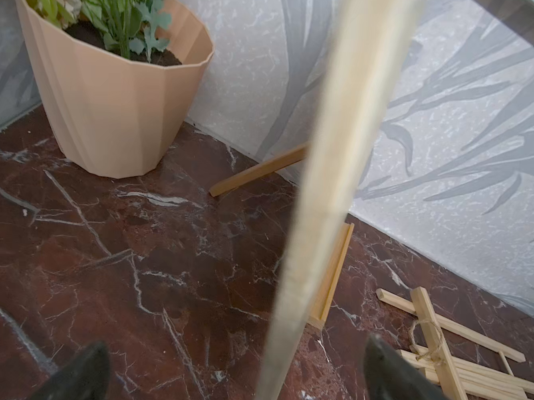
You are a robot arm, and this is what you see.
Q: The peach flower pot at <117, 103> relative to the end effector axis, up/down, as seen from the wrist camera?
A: up 0.048 m
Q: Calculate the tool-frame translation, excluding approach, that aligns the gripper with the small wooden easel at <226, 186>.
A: left 0.012 m; down 0.083 m
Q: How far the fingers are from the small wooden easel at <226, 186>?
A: 0.333 m
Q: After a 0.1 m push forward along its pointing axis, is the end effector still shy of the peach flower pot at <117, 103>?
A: yes
